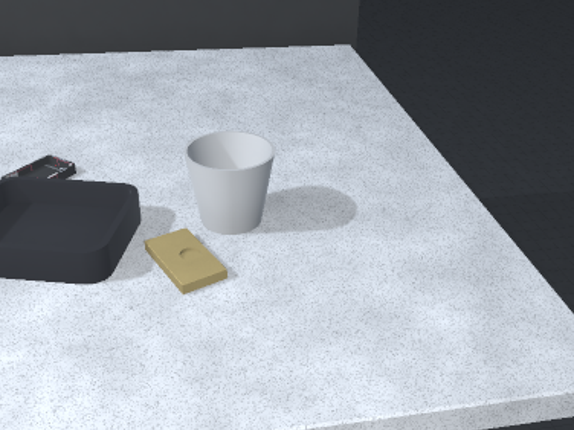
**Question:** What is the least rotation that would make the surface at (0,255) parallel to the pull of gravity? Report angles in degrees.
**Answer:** 2

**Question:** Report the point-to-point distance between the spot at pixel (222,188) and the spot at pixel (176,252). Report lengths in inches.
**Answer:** 3

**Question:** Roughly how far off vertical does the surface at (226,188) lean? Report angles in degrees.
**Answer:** 10

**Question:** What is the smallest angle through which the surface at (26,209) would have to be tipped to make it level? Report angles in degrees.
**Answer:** 2

